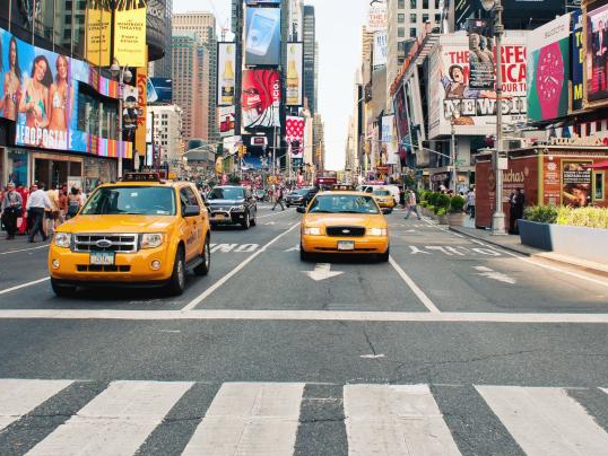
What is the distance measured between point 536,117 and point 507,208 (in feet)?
108

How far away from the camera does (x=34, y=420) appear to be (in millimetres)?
5252

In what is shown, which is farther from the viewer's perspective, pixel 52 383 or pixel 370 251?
pixel 370 251

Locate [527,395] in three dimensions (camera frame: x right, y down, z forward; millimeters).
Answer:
(1671, 1255, 6322)

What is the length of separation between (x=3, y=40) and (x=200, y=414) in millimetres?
40954

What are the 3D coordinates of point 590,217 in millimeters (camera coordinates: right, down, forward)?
(6291, -279, 18279)

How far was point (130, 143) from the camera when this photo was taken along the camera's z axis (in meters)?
68.1

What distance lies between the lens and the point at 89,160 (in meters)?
60.8

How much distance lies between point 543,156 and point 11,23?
30755mm

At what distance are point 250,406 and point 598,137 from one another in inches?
1865

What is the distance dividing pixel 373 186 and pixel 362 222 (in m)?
45.3

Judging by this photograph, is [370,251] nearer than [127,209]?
No

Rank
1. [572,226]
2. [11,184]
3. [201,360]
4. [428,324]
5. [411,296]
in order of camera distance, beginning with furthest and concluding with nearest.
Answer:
1. [11,184]
2. [572,226]
3. [411,296]
4. [428,324]
5. [201,360]

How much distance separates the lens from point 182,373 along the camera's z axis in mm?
6778

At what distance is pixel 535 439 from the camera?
5.19 m

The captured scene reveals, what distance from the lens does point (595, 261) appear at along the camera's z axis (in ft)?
57.5

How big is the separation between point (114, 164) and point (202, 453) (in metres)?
65.2

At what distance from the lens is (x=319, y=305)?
35.8 ft

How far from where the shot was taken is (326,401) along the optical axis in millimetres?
5975

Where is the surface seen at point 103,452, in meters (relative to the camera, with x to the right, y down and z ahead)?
(-1.18, 1.31, 4.65)

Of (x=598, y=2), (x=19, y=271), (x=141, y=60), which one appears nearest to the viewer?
(x=19, y=271)

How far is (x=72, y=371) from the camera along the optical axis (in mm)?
6703

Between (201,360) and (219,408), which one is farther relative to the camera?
(201,360)
